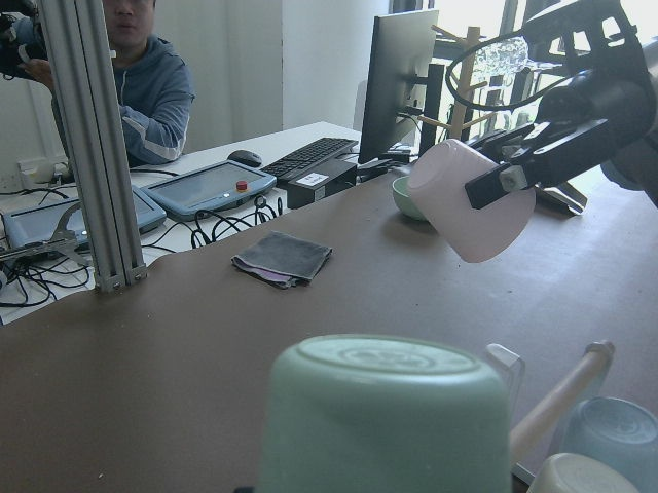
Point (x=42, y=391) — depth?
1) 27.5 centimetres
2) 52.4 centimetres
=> 2
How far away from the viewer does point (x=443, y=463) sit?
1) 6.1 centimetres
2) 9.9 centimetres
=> 2
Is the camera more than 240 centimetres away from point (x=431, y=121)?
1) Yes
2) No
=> 2
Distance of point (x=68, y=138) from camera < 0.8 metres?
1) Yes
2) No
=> 1
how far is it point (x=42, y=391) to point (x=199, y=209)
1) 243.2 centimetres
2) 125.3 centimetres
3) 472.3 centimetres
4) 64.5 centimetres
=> 4
